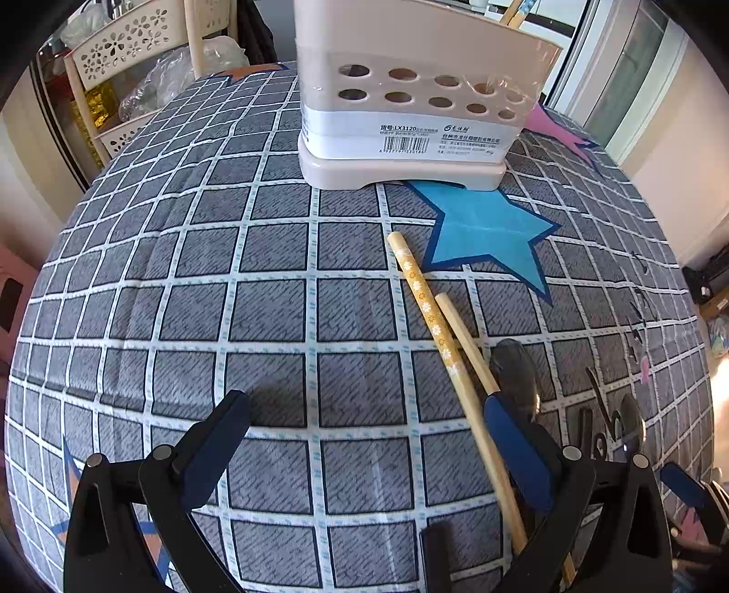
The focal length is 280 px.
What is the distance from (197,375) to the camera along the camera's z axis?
114mm

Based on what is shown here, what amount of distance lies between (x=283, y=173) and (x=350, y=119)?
70 mm

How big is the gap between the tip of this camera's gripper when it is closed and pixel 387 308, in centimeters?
3.9

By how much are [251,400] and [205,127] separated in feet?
0.921

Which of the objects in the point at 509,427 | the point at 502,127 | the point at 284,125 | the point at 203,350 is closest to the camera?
the point at 509,427

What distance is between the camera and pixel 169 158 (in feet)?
0.619

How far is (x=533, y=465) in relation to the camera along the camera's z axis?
0.065 metres

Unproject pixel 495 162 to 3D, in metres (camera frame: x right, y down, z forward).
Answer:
(0.093, -0.109, 0.169)

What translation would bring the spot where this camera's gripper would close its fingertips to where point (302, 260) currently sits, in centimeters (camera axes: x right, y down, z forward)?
(-3.5, -6.3, 1.5)

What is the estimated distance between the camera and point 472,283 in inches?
5.87

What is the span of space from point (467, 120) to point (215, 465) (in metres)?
0.209

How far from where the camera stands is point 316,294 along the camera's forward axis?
0.453 ft

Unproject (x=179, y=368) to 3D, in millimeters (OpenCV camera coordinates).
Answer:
(-92, 28, 113)

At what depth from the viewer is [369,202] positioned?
0.169 metres

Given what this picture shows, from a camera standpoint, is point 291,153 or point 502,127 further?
point 291,153

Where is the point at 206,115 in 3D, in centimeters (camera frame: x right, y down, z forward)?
(-19.0, -23.2, 22.9)

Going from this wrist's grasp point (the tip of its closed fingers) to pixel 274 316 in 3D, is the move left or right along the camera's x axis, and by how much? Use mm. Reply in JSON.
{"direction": "left", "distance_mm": 44}

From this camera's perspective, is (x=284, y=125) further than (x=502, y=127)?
Yes

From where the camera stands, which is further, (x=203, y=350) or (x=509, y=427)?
(x=203, y=350)

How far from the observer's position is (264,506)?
0.305ft

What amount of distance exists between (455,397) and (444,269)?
70mm

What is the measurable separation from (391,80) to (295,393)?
160 millimetres

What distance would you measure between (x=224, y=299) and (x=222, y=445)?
0.078 meters

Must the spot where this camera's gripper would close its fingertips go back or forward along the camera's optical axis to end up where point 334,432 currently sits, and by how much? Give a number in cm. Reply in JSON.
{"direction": "back", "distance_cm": 2.0}

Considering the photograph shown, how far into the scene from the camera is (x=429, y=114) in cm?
12.9

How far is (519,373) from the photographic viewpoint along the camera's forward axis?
5.07 inches

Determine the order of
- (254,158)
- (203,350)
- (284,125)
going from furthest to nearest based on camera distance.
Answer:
1. (284,125)
2. (254,158)
3. (203,350)
